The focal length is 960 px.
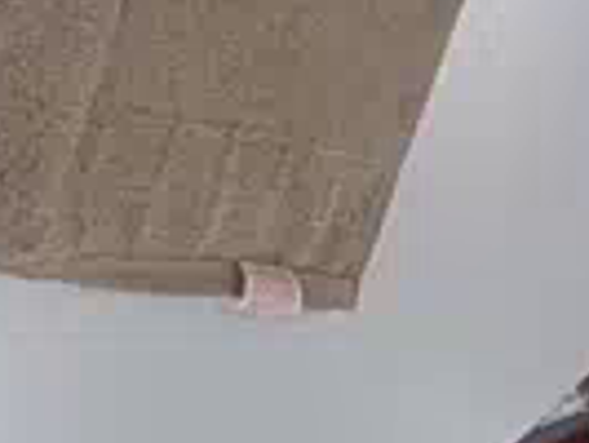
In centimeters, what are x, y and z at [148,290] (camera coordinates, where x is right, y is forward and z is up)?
(-5.7, 37.7, -2.7)

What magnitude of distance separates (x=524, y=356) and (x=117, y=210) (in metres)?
0.317

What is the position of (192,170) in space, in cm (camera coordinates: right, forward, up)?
(-4.0, 37.1, 2.0)

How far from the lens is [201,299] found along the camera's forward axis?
1.375 ft

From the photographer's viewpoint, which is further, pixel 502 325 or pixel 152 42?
pixel 502 325

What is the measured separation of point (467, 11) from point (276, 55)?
0.112 meters

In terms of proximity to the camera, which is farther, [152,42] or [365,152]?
[365,152]

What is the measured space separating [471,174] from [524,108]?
4.2cm

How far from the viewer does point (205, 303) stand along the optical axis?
1.385ft

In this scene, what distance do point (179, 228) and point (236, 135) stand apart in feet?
0.140

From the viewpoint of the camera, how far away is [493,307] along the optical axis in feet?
1.818

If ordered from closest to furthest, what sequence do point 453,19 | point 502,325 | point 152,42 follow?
point 152,42
point 453,19
point 502,325

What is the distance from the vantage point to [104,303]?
1.275 ft

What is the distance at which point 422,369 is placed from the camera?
1.770 ft

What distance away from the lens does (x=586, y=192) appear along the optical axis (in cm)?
55.9

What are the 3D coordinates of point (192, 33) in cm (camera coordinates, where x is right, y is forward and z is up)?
(-3.8, 34.9, 6.9)

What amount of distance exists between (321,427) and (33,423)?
0.544 feet

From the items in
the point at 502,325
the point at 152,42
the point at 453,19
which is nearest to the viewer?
the point at 152,42

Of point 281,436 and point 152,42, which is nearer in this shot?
point 152,42

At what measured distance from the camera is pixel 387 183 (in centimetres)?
43.2

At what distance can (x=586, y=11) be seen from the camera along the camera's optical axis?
493 millimetres

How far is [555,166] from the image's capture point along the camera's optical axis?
0.532 meters

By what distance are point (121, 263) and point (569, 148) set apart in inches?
10.61
